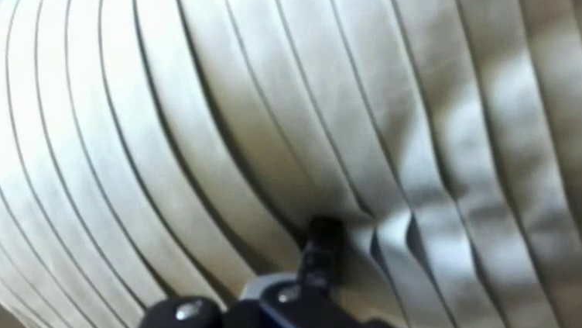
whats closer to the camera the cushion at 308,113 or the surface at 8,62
the cushion at 308,113

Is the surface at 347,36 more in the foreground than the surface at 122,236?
yes

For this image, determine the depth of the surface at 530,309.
141 millimetres

